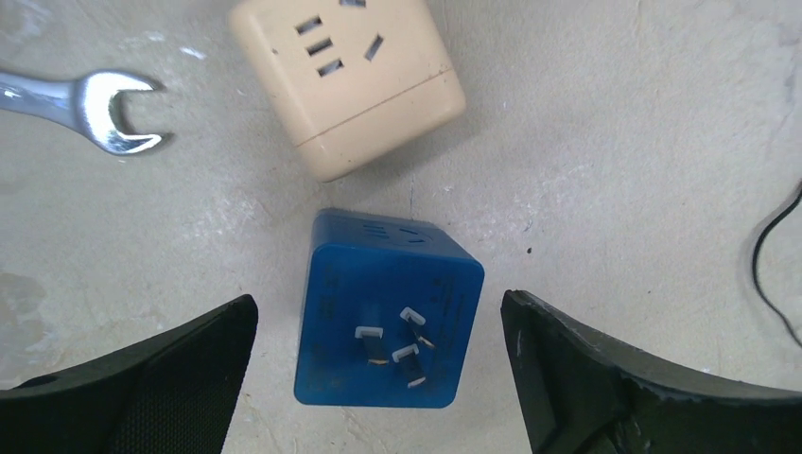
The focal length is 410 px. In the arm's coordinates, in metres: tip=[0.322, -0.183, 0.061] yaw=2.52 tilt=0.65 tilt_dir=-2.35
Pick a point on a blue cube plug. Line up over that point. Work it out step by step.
Blue cube plug: at (383, 312)
Going straight down, the gripper lands at: (385, 297)
Gap right in the picture ≈ -0.002 m
Gap up in the picture ≈ 0.000 m
Picture right, in the arm's axes = (cos(yaw), sin(yaw)) = (cos(2.52), sin(2.52)) = (-0.813, 0.582)
Picture up, in the arm's axes = (-sin(yaw), cos(yaw)) = (-0.582, -0.813)
Move = gap right * picture right + gap up * picture up = -0.002 * (-0.813, 0.582) + 0.000 * (-0.582, -0.813) = (0.002, -0.001) m
Target = tip + move = (0.322, -0.183) + (0.002, -0.001) = (0.324, -0.184) m
Distance to move = sqrt(0.002^2 + (-0.001)^2) = 0.002 m
Lined up to begin with (within 0.02 m)? 0.002 < 0.02, so yes
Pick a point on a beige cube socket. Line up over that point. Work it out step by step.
Beige cube socket: at (350, 80)
Going straight down, the gripper lands at: (385, 297)
Gap right in the picture ≈ -0.012 m
Gap up in the picture ≈ 0.073 m
Picture right, in the arm's axes = (cos(yaw), sin(yaw)) = (cos(2.52), sin(2.52)) = (-0.813, 0.582)
Picture up, in the arm's axes = (-sin(yaw), cos(yaw)) = (-0.582, -0.813)
Move = gap right * picture right + gap up * picture up = -0.012 * (-0.813, 0.582) + 0.073 * (-0.582, -0.813) = (-0.033, -0.066) m
Target = tip + move = (0.322, -0.183) + (-0.033, -0.066) = (0.289, -0.249) m
Distance to move = sqrt((-0.033)^2 + (-0.066)^2) = 0.074 m
Lined up to begin with (within 0.02 m)? 0.074 >= 0.02, so no
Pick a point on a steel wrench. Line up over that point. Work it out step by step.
Steel wrench: at (85, 104)
Going straight down, the gripper lands at: (385, 297)
Gap right in the picture ≈ -0.115 m
Gap up in the picture ≈ 0.070 m
Picture right, in the arm's axes = (cos(yaw), sin(yaw)) = (cos(2.52), sin(2.52)) = (-0.813, 0.582)
Picture up, in the arm's axes = (-sin(yaw), cos(yaw)) = (-0.582, -0.813)
Move = gap right * picture right + gap up * picture up = -0.115 * (-0.813, 0.582) + 0.070 * (-0.582, -0.813) = (0.053, -0.124) m
Target = tip + move = (0.322, -0.183) + (0.053, -0.124) = (0.375, -0.307) m
Distance to move = sqrt(0.053^2 + (-0.124)^2) = 0.135 m
Lined up to begin with (within 0.02 m)? 0.135 >= 0.02, so no
